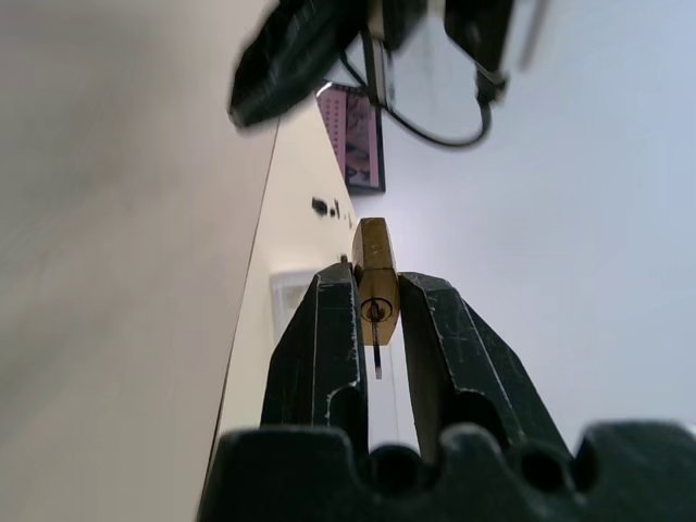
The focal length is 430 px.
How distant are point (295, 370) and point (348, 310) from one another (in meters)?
0.015

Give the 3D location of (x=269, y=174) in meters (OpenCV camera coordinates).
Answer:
(-0.074, -0.087, 0.437)

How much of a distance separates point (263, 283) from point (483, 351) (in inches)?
13.28

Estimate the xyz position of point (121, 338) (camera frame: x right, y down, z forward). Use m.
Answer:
(-0.111, 0.040, 0.214)

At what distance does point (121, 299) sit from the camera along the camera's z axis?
0.215 m

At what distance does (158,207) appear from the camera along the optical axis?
24.8cm

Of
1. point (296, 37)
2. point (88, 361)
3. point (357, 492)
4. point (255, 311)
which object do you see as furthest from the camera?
point (255, 311)

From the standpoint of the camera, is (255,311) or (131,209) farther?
(255,311)

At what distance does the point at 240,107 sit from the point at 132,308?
0.435 ft

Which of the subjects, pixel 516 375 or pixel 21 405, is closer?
pixel 516 375

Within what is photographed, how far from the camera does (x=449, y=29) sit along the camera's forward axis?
0.559 ft

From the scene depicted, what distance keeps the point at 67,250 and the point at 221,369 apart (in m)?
0.146

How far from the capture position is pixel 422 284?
90 mm

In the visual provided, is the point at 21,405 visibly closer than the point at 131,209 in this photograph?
Yes

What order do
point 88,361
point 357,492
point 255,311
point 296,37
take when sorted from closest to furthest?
point 357,492
point 296,37
point 88,361
point 255,311

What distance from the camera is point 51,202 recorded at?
17.7 cm

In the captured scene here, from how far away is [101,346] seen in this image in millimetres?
202

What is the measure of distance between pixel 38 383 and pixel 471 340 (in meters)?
0.179

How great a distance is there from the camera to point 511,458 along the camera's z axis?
5.6cm

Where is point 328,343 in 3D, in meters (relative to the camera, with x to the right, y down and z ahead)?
(-0.002, 0.013, 0.067)

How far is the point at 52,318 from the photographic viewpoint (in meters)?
0.177

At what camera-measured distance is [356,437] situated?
6.4 cm
